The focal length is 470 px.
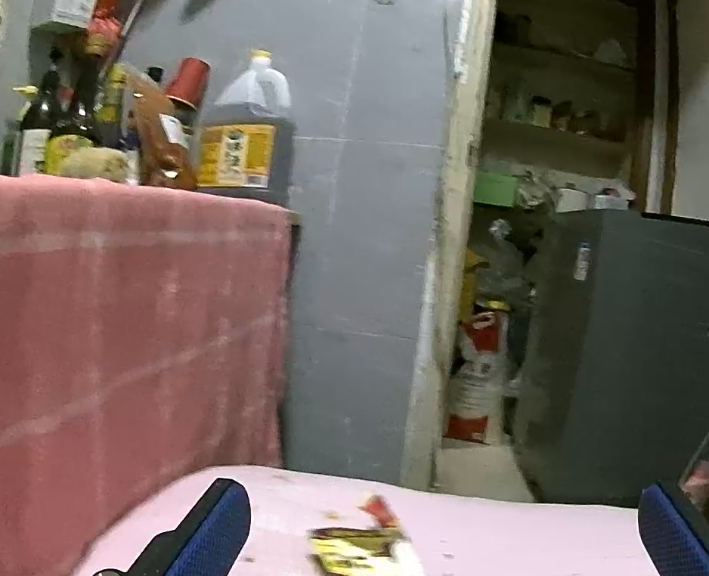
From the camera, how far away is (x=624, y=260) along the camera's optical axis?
961mm

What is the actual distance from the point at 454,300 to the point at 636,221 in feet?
1.903

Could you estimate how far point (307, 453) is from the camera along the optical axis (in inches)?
29.95

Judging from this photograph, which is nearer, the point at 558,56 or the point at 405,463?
the point at 405,463

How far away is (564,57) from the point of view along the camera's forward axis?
177.3 centimetres

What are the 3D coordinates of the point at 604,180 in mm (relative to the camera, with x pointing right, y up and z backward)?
(1072, 509, -1799)

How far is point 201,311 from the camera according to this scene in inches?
17.06

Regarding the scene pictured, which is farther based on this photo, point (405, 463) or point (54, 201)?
point (405, 463)

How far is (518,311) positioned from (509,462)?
56.0cm

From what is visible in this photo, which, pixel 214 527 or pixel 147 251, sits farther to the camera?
pixel 147 251

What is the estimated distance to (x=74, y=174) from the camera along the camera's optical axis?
51.5 cm

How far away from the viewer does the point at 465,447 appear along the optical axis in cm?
154.9

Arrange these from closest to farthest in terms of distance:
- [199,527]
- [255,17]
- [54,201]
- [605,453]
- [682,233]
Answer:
[199,527] < [54,201] < [255,17] < [682,233] < [605,453]

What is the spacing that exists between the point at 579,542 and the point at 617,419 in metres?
0.869

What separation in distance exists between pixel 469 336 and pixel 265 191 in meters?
1.124

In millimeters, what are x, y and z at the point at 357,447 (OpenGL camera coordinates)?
(1, -265, -747)

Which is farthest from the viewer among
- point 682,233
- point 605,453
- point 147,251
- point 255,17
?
point 605,453

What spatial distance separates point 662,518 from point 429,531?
0.938ft

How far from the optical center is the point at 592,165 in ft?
5.915

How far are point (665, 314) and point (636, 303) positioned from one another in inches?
3.64

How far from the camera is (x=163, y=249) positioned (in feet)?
1.175

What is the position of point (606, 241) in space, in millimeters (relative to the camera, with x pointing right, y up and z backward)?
(578, 123, -964)

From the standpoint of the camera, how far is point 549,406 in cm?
118.4
